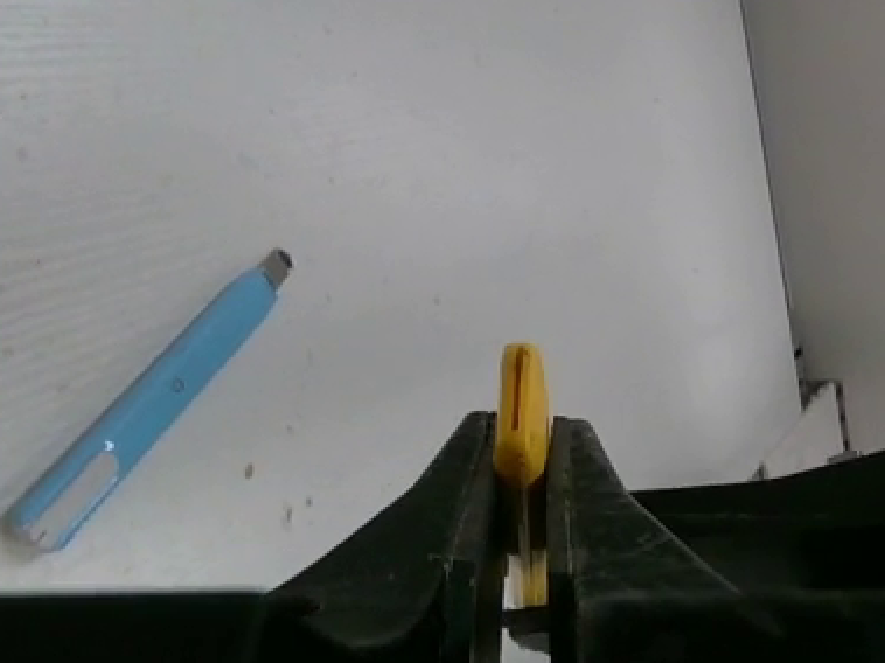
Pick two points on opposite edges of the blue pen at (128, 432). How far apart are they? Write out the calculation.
Real size: about 13.9 cm
Edges: (23, 540), (291, 266)
Size in pixels = sqrt((291 - 23)^2 + (540 - 266)^2) = 383 px
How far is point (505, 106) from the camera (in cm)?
49.2
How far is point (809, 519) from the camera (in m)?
0.156
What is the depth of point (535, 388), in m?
0.139
